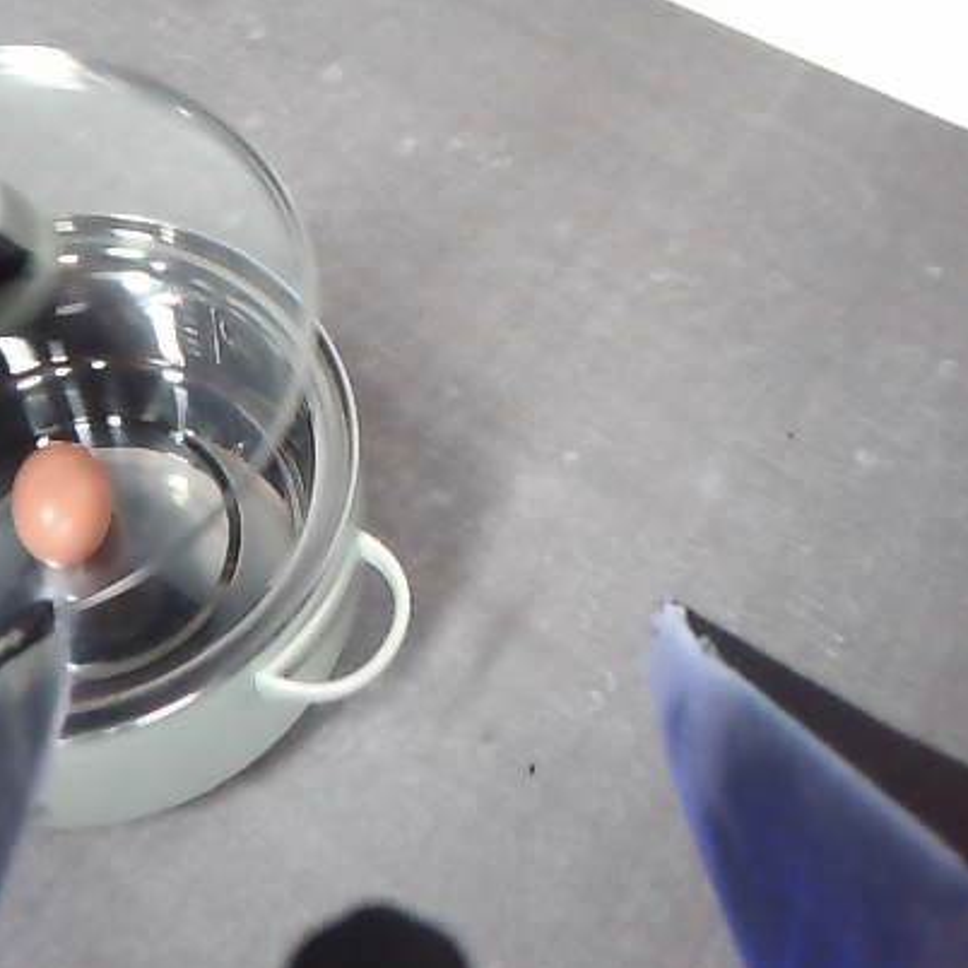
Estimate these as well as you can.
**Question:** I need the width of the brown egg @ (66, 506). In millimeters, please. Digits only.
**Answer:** 41

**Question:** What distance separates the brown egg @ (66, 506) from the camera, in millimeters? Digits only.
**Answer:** 459

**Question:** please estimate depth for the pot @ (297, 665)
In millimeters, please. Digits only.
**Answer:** 411

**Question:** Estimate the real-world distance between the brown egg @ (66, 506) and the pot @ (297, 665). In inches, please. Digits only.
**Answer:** 4.9

